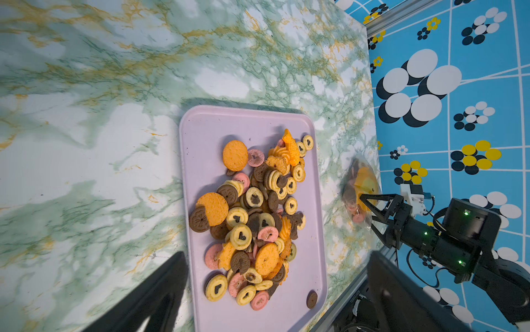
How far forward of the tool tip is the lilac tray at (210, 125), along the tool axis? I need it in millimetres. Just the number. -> 197
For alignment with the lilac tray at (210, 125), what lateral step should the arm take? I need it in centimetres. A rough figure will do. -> 9 to the left
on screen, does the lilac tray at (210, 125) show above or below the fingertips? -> above
